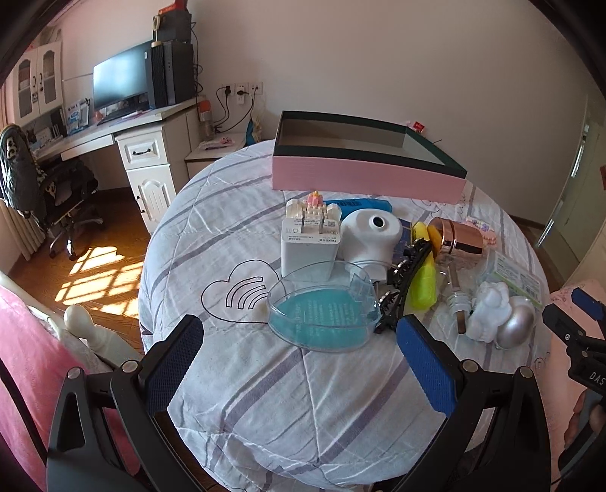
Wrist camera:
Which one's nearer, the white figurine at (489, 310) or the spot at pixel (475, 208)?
The white figurine at (489, 310).
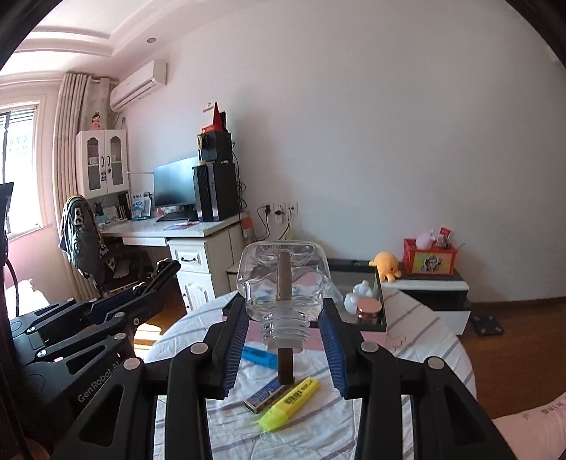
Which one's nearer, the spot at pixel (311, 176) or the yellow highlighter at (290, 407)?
The yellow highlighter at (290, 407).
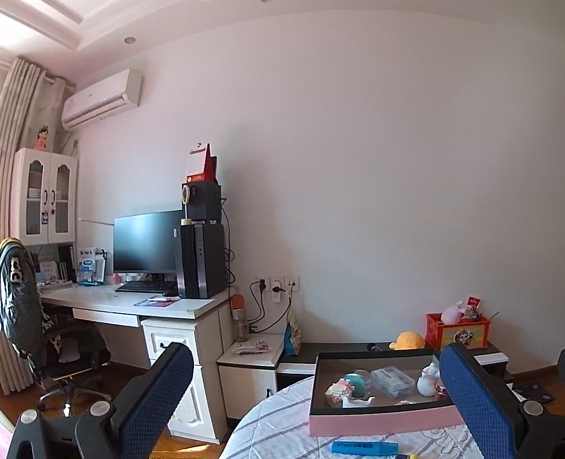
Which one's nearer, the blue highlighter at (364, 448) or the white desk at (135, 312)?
The blue highlighter.
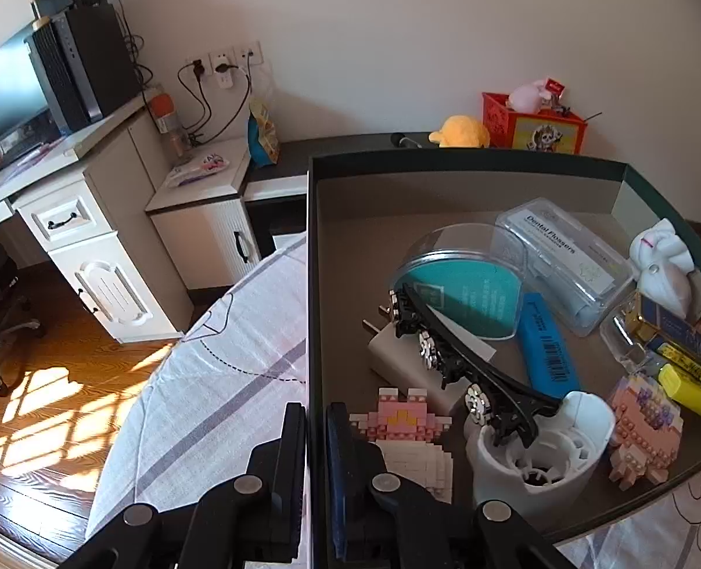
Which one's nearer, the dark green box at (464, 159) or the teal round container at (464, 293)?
The teal round container.
